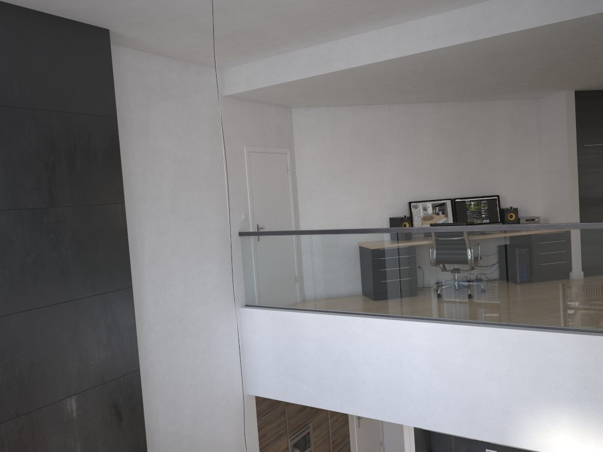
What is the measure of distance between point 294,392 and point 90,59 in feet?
13.0

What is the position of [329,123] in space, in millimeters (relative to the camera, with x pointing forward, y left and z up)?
(7353, -394, 1447)

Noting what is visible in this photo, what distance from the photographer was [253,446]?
20.9 ft

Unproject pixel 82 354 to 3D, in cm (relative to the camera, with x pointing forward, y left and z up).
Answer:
(414, 174, -102)

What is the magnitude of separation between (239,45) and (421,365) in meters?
3.58

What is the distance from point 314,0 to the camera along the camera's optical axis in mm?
4097

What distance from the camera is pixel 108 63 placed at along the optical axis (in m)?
4.41

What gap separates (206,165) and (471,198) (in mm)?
4042

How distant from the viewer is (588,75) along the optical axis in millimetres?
6378

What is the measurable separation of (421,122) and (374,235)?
119 inches

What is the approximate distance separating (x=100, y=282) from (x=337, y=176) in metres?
3.97

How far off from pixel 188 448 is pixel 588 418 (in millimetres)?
3807

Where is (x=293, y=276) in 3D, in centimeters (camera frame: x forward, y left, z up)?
(587, 9, -57)

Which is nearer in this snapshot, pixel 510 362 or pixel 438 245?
pixel 510 362

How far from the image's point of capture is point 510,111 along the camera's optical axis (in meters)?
7.90

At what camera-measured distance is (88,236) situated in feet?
13.8

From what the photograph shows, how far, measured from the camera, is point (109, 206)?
4382 millimetres

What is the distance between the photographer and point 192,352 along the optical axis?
18.2 feet

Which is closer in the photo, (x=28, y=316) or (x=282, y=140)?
(x=28, y=316)

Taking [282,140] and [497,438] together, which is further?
[282,140]

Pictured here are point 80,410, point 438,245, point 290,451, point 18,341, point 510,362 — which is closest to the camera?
point 18,341

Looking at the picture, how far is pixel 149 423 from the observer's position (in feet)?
16.6

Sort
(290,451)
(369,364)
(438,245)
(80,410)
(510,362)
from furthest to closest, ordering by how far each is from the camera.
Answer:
(290,451), (369,364), (438,245), (510,362), (80,410)
